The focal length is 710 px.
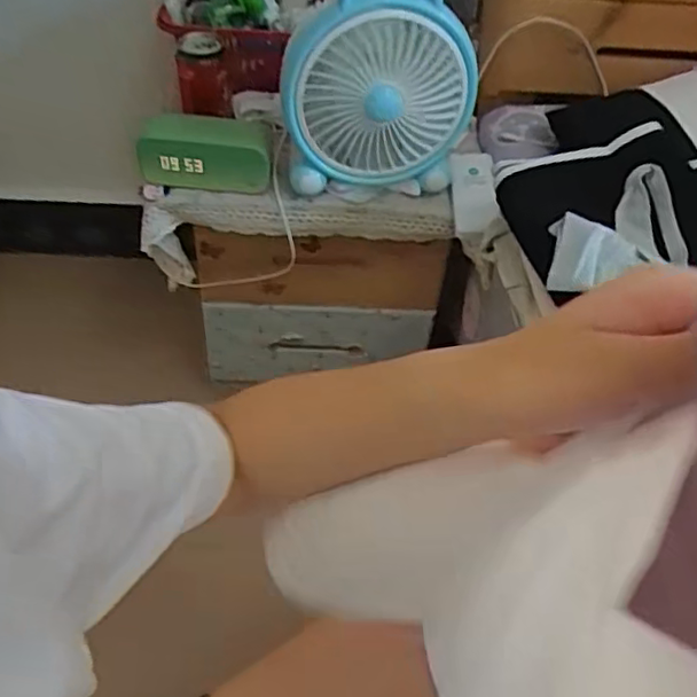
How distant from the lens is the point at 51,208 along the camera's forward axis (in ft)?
3.966

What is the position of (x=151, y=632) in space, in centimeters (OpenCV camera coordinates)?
(-25.4, 36.7, 92.1)

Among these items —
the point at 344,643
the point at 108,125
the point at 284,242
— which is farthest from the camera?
the point at 108,125

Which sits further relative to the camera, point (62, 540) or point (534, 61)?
point (534, 61)

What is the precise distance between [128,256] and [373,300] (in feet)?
1.686

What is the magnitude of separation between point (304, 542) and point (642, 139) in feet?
1.880

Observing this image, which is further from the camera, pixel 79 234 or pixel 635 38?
pixel 79 234

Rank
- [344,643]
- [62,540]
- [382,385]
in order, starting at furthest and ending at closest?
[344,643], [382,385], [62,540]

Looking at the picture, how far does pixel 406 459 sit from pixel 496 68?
0.702 m

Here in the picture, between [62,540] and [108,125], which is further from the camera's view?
[108,125]

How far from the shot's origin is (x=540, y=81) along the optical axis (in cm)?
92.4

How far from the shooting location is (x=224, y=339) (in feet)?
3.426

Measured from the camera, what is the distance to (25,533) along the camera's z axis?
0.937 ft

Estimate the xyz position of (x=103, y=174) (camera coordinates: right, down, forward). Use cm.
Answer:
(-40.0, -28.4, 116.4)

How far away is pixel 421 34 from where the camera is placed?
713 millimetres

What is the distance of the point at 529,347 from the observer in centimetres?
25.8

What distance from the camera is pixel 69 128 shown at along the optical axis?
1.126m

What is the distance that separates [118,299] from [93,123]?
1.064 ft

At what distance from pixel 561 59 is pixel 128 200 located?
709 mm

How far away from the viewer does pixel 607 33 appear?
0.927 m

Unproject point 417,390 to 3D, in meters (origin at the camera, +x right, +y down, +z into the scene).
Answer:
(0.030, 0.018, 0.309)

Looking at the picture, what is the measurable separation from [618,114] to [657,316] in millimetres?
723

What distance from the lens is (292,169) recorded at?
80.2cm
